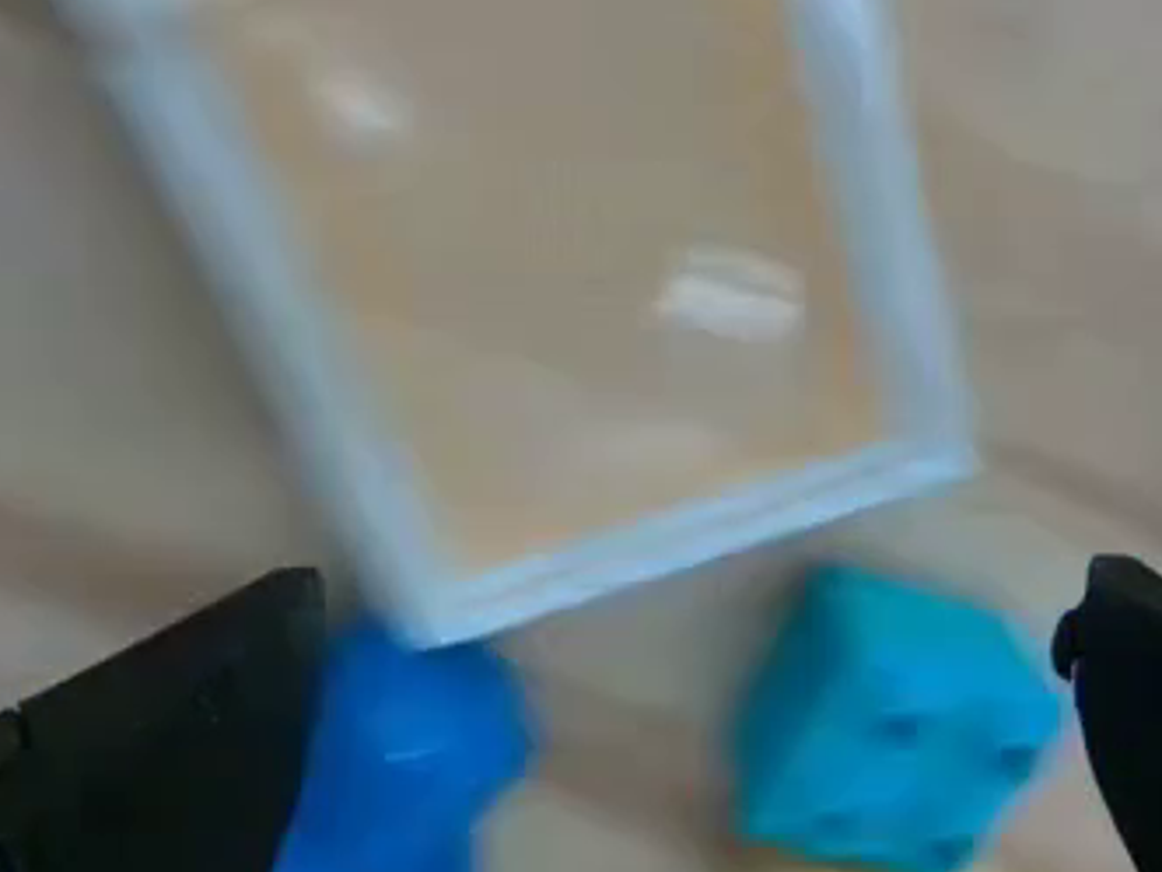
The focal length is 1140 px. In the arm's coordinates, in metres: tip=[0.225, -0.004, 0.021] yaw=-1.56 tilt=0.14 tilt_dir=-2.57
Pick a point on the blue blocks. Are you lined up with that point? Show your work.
Blue blocks: at (880, 719)
Where the gripper would land: (675, 527)
Offset right in the image ≈ 0.026 m
Offset up in the image ≈ -0.028 m
Image right, in the arm's axes = (cos(yaw), sin(yaw)) = (cos(-1.56), sin(-1.56)) = (0.011, -1.000)
Image up, in the arm's axes = (-sin(yaw), cos(yaw)) = (1.000, 0.011)
Move = offset right × image right + offset up × image up = 0.026 × (0.011, -1.000) + (-0.028) × (1.000, 0.011) = (-0.028, -0.026) m
New position = tip + move = (0.225, -0.004) + (-0.028, -0.026) = (0.197, -0.030) m
Length of the move = √((-0.028)² + (-0.026)²) = 0.038 m
Lined up (within 0.02 m)? 0.038 ≥ 0.02, so no
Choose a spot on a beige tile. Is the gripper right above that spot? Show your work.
Beige tile: at (526, 222)
Where the gripper would land: (675, 527)
Offset right in the image ≈ -0.015 m
Offset up in the image ≈ 0.033 m
Image right, in the arm's axes = (cos(yaw), sin(yaw)) = (cos(-1.56), sin(-1.56)) = (0.011, -1.000)
Image up, in the arm's axes = (-sin(yaw), cos(yaw)) = (1.000, 0.011)
Move = offset right × image right + offset up × image up = -0.015 × (0.011, -1.000) + 0.033 × (1.000, 0.011) = (0.033, 0.015) m
New position = tip + move = (0.225, -0.004) + (0.033, 0.015) = (0.258, 0.011) m
Length of the move = √(0.033² + 0.015²) = 0.036 m
Lined up (within 0.02 m)? 0.036 ≥ 0.02, so no
